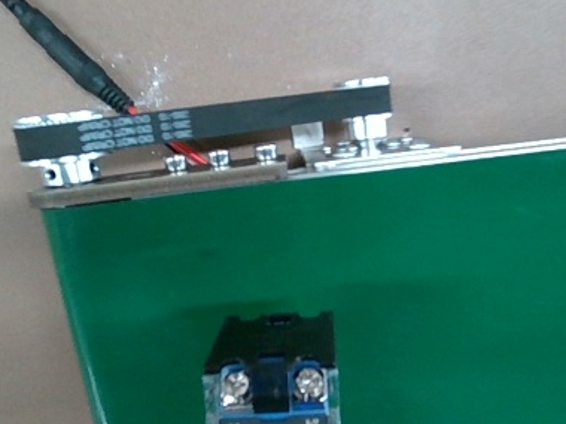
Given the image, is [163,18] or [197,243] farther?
[163,18]

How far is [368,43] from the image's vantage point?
0.239 meters

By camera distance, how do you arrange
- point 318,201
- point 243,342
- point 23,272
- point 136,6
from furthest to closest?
point 23,272 > point 136,6 > point 318,201 > point 243,342

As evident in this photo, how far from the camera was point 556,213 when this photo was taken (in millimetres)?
184

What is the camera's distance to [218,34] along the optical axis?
238 mm

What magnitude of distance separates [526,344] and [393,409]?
2.03 inches

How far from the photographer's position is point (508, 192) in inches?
7.16

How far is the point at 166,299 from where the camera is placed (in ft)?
0.619

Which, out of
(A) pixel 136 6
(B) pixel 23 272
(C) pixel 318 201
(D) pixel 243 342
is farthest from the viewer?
(B) pixel 23 272

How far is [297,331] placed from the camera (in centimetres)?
15.0

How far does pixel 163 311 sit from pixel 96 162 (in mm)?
52

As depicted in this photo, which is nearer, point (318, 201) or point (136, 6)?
point (318, 201)

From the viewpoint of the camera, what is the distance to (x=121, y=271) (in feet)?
0.614

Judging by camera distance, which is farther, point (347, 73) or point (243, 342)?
point (347, 73)

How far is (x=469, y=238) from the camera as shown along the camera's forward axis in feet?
0.606

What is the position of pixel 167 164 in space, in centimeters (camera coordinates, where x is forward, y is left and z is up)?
(19.0, 3.7, 1.5)

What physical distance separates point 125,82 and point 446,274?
0.484ft

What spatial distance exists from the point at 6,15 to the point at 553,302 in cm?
23.0

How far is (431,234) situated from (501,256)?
2.6 centimetres

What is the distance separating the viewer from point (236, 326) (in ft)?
0.505

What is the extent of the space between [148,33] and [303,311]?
12.8cm

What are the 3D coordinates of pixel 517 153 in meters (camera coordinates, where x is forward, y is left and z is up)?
(0.179, -0.074, 0.018)

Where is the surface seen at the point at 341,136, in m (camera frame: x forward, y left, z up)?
(0.214, -0.022, 0.028)
